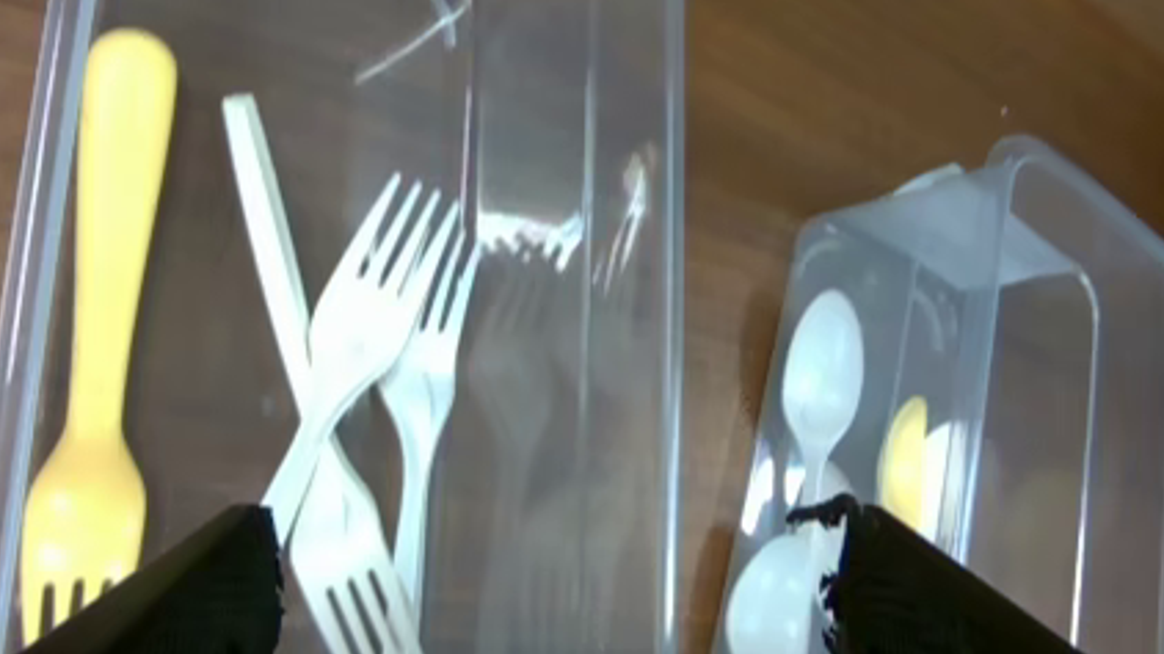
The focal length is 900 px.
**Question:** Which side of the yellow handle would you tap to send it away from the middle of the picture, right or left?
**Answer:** Right

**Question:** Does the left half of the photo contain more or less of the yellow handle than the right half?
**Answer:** More

